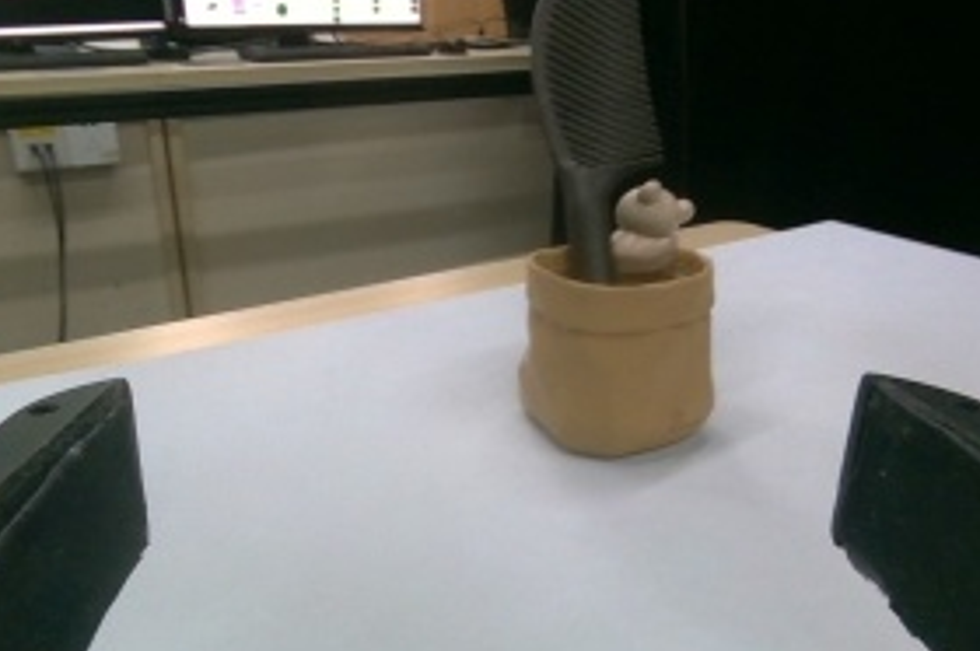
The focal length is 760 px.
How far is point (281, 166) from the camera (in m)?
1.53
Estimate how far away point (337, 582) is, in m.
0.25
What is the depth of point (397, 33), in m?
1.81
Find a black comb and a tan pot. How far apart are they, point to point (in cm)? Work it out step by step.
Black comb: at (600, 99), depth ≈ 33.8 cm
Tan pot: at (617, 355), depth ≈ 30.0 cm
Difference in the image plane ≈ 11.4 cm
Depth difference = 33.8 − 30.0 = 3.8 cm
Straight-line distance = √(difference in the image plane² + depth difference²) = √(11.4² + 3.8²) = 12.0 cm
